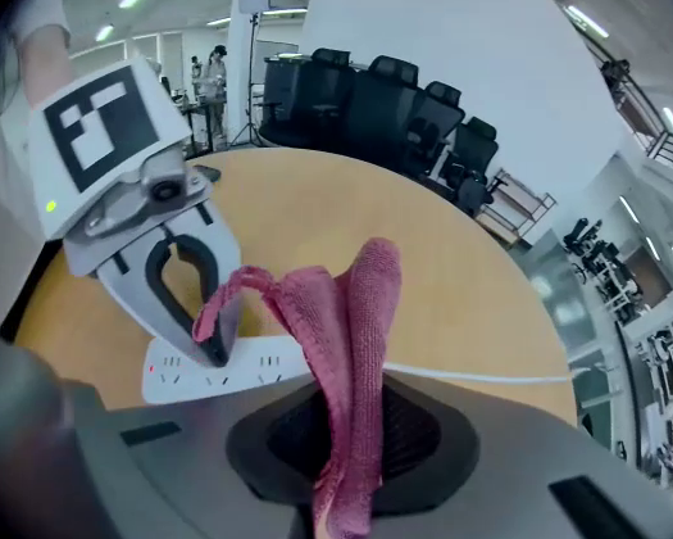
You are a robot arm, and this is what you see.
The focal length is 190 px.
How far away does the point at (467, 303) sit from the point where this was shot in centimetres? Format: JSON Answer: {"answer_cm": 27.3}
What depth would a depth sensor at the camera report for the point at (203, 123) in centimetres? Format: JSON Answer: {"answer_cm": 165.6}
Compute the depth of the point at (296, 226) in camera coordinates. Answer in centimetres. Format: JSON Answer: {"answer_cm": 30.7}
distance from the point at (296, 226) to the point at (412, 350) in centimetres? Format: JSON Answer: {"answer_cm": 24.6}
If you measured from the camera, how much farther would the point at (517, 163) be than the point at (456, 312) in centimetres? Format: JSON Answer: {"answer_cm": 112.3}
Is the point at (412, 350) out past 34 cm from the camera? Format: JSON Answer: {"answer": false}
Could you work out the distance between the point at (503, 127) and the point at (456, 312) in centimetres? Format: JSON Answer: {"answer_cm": 228.2}
